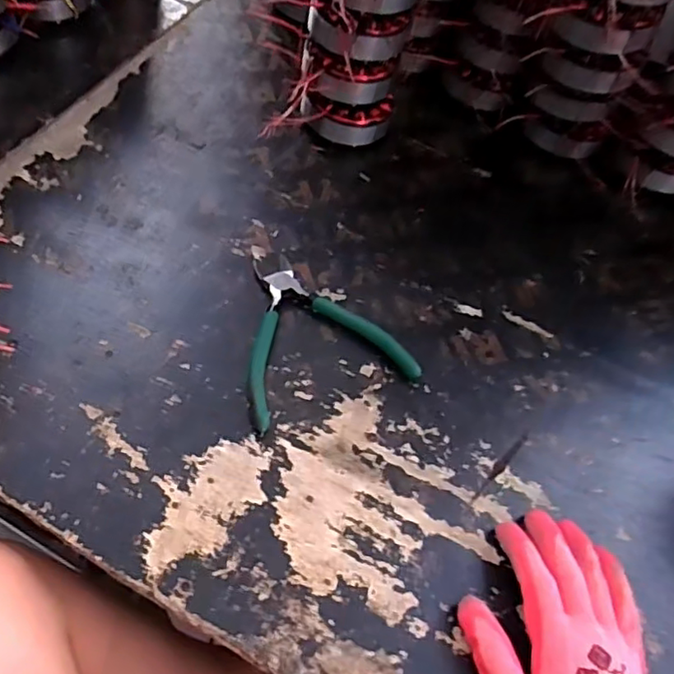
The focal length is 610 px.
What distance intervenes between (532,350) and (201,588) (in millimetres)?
316

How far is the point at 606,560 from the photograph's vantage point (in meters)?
0.402

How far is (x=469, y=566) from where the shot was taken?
1.313ft

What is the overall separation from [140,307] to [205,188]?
0.449 ft

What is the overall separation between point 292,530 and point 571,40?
0.458m

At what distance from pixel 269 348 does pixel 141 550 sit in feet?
0.557

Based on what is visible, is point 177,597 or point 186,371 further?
point 186,371

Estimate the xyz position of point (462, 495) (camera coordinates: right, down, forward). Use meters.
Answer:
(0.086, 0.111, 0.428)

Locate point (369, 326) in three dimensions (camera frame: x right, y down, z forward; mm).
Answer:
(24, -8, 474)

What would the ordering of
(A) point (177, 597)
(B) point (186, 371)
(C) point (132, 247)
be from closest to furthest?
(A) point (177, 597), (B) point (186, 371), (C) point (132, 247)

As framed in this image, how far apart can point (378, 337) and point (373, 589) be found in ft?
0.606

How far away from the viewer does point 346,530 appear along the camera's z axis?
39.6 cm

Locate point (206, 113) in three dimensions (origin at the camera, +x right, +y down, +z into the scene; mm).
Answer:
(-127, -215, 589)

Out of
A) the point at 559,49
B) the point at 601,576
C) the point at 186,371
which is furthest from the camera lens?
the point at 559,49

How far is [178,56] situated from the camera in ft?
2.025

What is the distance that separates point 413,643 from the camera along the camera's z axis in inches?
14.38

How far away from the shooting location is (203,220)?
0.517 meters

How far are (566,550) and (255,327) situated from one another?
262 mm

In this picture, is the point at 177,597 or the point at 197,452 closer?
the point at 177,597

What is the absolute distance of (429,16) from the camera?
0.629 m

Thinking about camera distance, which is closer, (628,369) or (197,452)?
(197,452)

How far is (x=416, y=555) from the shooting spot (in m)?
0.397

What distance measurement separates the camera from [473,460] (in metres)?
0.444
